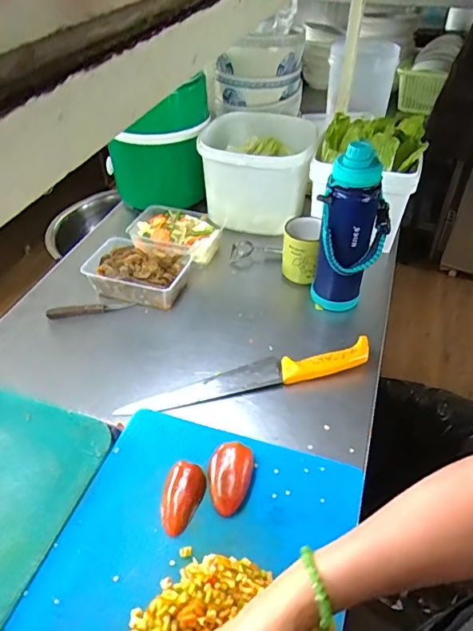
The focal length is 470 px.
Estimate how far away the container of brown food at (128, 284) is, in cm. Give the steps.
Edges: (87, 260), (184, 289)
Real span ≈ 17.8 cm
Span in pixels = √((184 − 87)² + (289 − 260)²) = 101 px
Distance = focal length × real span ÷ span in pixels = 470 × 17.8 ÷ 101 = 82.8 cm
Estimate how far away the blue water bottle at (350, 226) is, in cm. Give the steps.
Edges: (359, 141), (346, 311)
Real span ≈ 26.1 cm
Span in pixels = √((359 − 346)² + (311 − 141)²) = 170 px
Distance = focal length × real span ÷ span in pixels = 470 × 26.1 ÷ 170 = 72.2 cm
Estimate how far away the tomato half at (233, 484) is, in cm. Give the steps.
Edges: (236, 441), (223, 517)
Real span ≈ 8.9 cm
Span in pixels = √((236 − 223)² + (517 − 441)²) = 77 px
Distance = focal length × real span ÷ span in pixels = 470 × 8.9 ÷ 77 = 54.3 cm
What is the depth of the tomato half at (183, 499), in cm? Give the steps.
Edges: (193, 463), (168, 536)
Real span ≈ 8.7 cm
Span in pixels = √((193 − 168)² + (536 − 463)²) = 77 px
Distance = focal length × real span ÷ span in pixels = 470 × 8.7 ÷ 77 = 53.1 cm
